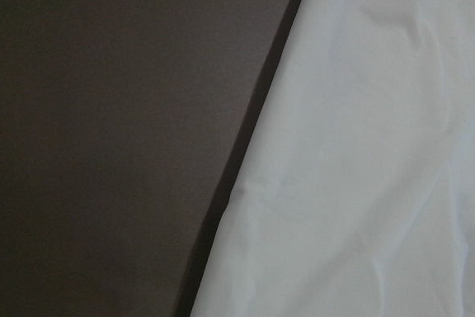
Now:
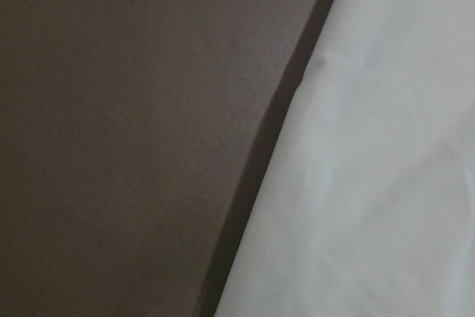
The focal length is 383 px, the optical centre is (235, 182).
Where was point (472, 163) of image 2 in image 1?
[379, 251]
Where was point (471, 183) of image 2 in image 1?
[379, 270]
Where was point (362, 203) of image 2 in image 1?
[282, 305]
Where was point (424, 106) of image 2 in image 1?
[334, 211]
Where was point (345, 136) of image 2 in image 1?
[265, 250]
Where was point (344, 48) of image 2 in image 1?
[261, 176]
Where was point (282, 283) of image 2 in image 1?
out of view
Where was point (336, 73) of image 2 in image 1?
[255, 199]
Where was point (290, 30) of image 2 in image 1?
[215, 169]
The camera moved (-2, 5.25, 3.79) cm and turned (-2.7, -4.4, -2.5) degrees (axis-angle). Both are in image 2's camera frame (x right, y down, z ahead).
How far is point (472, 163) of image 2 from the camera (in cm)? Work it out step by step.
Same point in image 1: (379, 251)
Lens distortion: small
Corrected for the turn = (379, 251) rotated by (2.7, 4.4, 2.5) degrees = (409, 241)
Disparity in y = 241 - 163 = 78 px
Pixels from centre = 241 - 182 = 59 px
Depth = (focal length * move down - pixels from centre * move ahead) / disparity = (383 * 5.25 - 59 * 3.79) / 78 = (2010.75 - 223.61) / 78 = 1787.14 / 78 = 22.9 cm
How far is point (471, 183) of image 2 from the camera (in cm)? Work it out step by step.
Same point in image 1: (379, 270)
Lens distortion: small
Corrected for the turn = (379, 270) rotated by (2.7, 4.4, 2.5) degrees = (408, 261)
Disparity in y = 261 - 183 = 78 px
Pixels from centre = 261 - 182 = 79 px
Depth = (focal length * move down - pixels from centre * move ahead) / disparity = (383 * 5.25 - 79 * 3.79) / 78 = (2010.75 - 299.41) / 78 = 1711.34 / 78 = 21.9 cm
